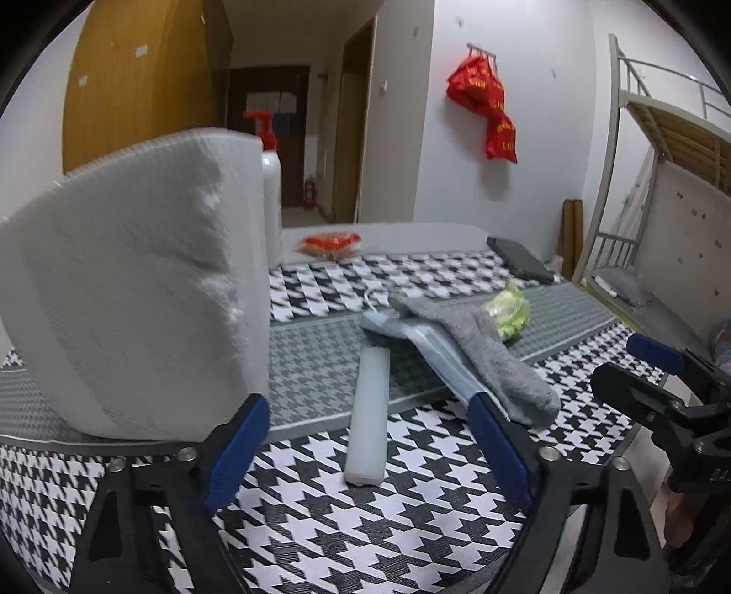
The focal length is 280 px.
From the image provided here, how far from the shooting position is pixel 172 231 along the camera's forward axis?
7.6 cm

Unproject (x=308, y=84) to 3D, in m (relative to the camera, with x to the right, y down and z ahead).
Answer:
(-0.758, -2.982, 2.615)

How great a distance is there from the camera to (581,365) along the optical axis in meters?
0.228

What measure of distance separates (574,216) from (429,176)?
1.402m

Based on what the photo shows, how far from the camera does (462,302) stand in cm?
30.8

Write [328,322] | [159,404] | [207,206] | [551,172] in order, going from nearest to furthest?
1. [207,206]
2. [159,404]
3. [328,322]
4. [551,172]

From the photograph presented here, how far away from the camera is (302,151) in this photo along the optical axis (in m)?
3.158

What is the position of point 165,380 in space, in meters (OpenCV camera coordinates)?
(-0.097, 0.030, 0.107)

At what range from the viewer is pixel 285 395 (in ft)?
0.611

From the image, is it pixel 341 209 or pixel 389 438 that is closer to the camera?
pixel 389 438

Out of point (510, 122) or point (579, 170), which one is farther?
point (579, 170)

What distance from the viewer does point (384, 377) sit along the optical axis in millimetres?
198

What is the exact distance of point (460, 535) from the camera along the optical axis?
0.365 ft

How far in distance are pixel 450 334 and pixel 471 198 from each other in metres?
1.490

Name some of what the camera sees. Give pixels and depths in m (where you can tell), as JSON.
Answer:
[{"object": "white foam box", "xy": [133, 283], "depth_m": 0.079}, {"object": "bunk bed", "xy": [667, 151]}, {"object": "white foam stick", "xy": [370, 411], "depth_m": 0.169}]

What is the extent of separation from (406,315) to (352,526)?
139mm

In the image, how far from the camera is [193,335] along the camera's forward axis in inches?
3.92

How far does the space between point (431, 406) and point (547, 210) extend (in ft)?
6.854
